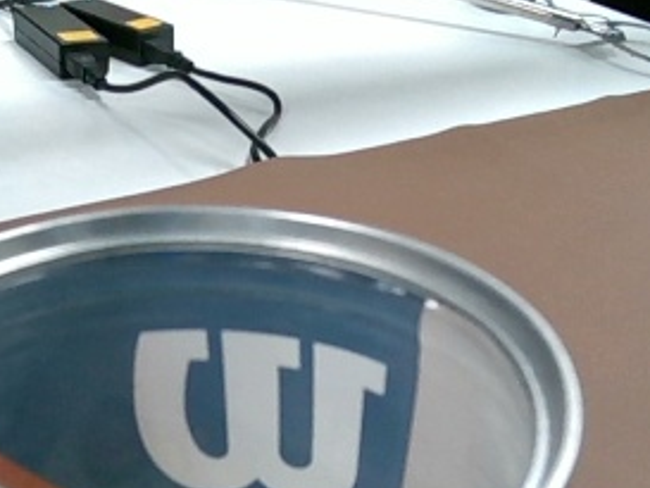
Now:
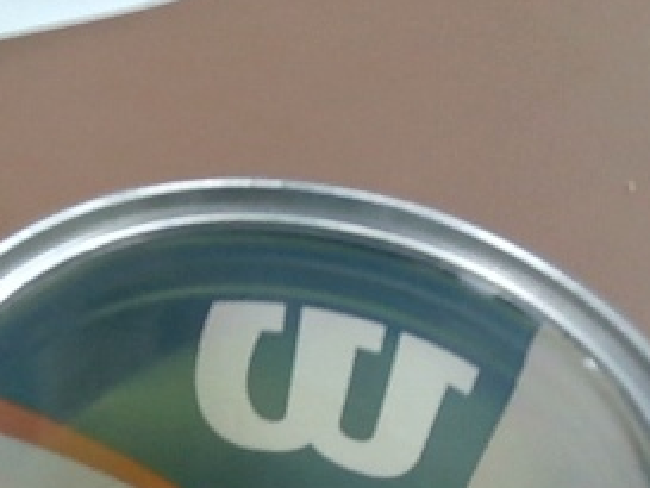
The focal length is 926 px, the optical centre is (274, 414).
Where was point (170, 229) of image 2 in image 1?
moved
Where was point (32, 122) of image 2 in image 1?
hidden
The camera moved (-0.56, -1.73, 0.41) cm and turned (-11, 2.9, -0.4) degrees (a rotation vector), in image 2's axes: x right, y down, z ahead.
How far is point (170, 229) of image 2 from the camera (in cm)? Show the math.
Match in image 1: it moved, so can't triangulate
Depth by eye ~ 15.6 cm
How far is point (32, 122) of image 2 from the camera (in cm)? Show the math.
Match in image 1: hidden, so can't triangulate
Depth by eye ~ 45.8 cm
